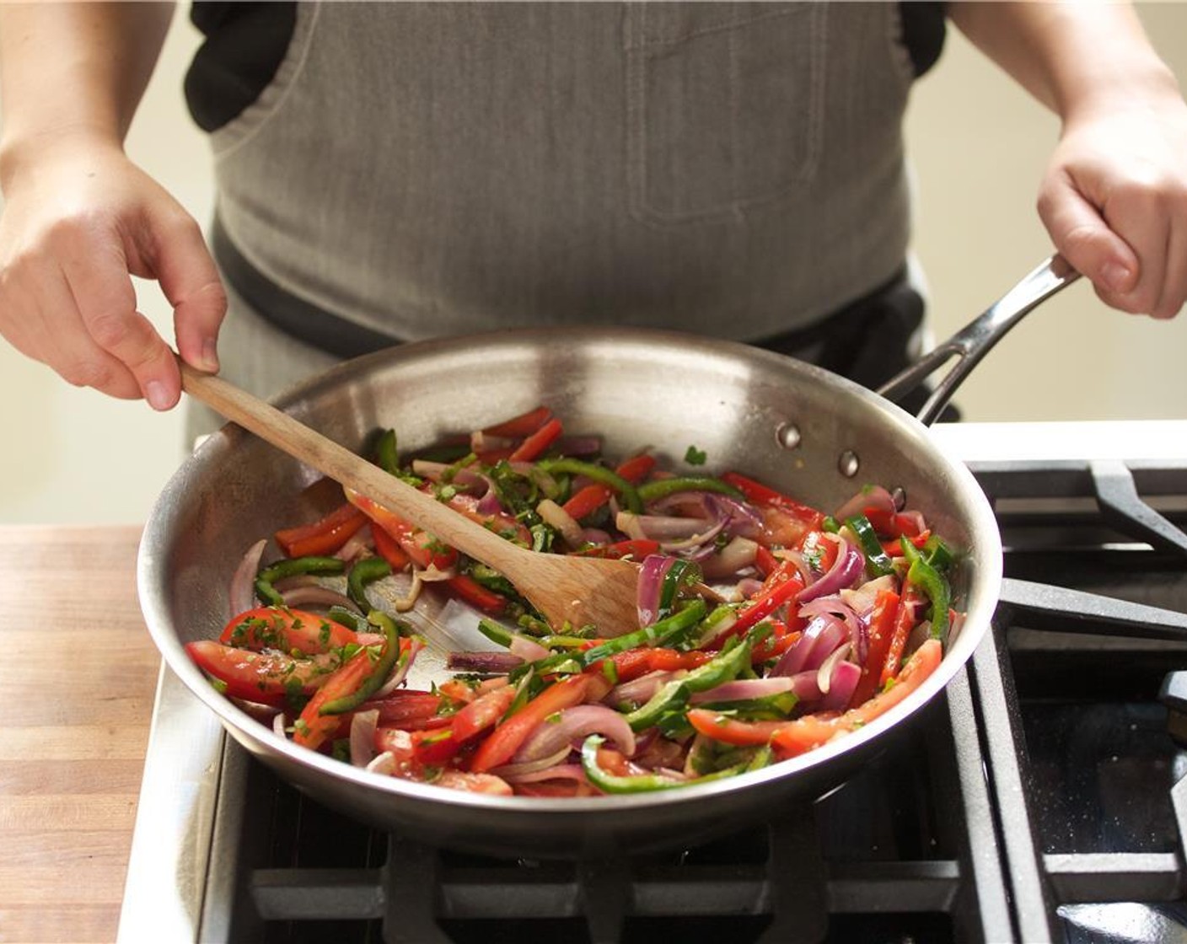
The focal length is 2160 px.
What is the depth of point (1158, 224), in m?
0.816
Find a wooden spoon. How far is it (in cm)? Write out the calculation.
Location: (456, 530)
Opposite edges: (182, 377), (637, 622)
Size in pixels = sqrt((637 - 182)^2 + (622 - 377)^2) = 517 px
Actual size: about 19.0 cm
Distance = focal length * actual size / size in pixels = 2160 * 19.0 / 517 = 79.4 cm
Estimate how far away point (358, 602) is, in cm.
81.4
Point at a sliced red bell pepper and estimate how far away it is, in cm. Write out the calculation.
Location: (861, 714)
Opposite edges: (776, 753), (942, 657)
Size in pixels = sqrt((942 - 776)^2 + (753 - 657)^2) = 192 px
Actual size: about 6.3 cm
Distance = focal length * actual size / size in pixels = 2160 * 6.3 / 192 = 70.9 cm
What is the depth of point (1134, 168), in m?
0.819
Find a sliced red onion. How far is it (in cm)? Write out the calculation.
Location: (576, 732)
Opposite edges: (515, 752), (629, 725)
Size in pixels = sqrt((629 - 515)^2 + (752 - 725)^2) = 117 px
Actual size: about 3.9 cm
Distance = focal length * actual size / size in pixels = 2160 * 3.9 / 117 = 72.0 cm
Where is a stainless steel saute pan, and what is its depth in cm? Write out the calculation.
Location: (629, 415)
Opposite edges: (145, 608), (957, 465)
Size in pixels = sqrt((957 - 145)^2 + (608 - 465)^2) = 824 px
Actual size: about 31.7 cm
Distance = focal length * actual size / size in pixels = 2160 * 31.7 / 824 = 83.1 cm
